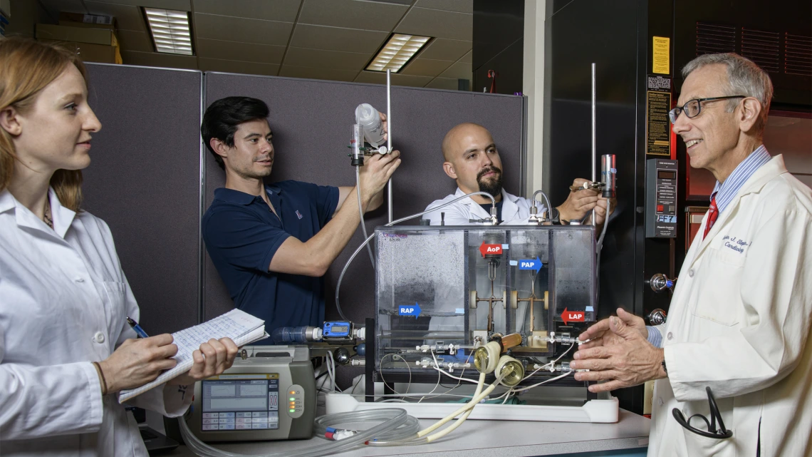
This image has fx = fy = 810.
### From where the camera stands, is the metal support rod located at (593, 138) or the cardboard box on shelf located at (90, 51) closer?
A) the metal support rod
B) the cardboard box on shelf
A

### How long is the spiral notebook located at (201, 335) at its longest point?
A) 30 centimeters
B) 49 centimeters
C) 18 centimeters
A

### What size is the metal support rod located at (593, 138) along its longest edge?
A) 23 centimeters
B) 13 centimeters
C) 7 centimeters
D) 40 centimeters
D

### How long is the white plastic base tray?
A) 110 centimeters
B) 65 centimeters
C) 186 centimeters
B

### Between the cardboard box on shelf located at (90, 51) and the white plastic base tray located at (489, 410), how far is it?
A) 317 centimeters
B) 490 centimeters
A

